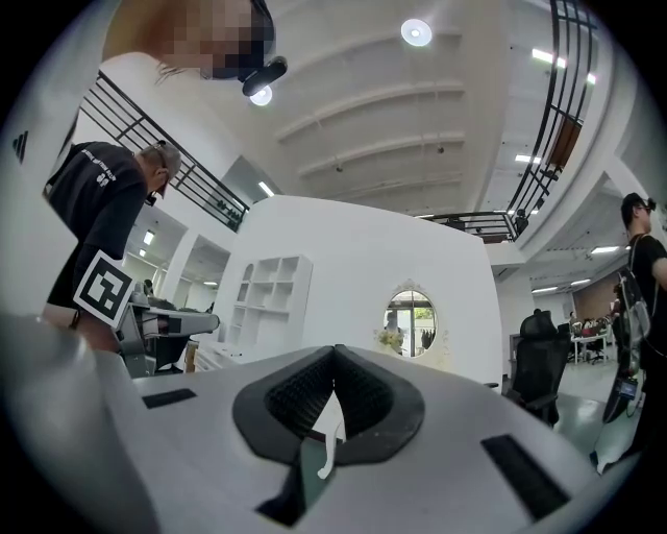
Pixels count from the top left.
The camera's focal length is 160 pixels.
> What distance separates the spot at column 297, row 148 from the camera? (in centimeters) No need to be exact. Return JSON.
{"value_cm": 427}
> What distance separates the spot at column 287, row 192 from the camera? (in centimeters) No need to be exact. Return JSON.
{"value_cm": 477}
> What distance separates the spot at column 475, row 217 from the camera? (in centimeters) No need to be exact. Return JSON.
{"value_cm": 306}
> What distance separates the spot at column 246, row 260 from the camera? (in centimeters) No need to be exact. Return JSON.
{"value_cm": 252}
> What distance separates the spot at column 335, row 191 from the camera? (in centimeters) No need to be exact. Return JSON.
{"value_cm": 556}
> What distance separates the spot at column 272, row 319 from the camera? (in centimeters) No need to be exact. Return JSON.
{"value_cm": 179}
